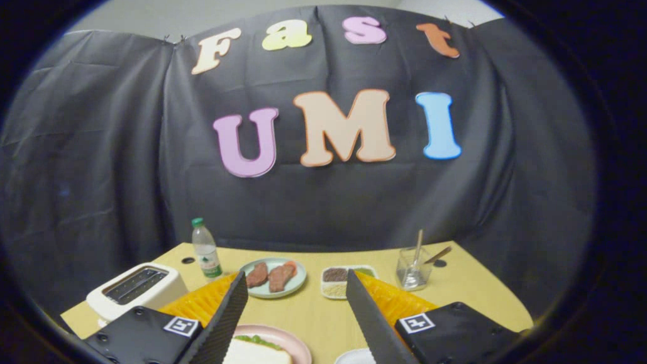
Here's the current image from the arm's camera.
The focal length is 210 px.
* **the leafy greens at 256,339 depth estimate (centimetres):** 26.9
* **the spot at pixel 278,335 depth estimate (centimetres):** 28.6
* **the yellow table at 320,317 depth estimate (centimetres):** 37.2
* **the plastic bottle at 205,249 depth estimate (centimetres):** 45.8
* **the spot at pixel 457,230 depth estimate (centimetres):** 70.1
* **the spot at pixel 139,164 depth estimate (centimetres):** 69.0
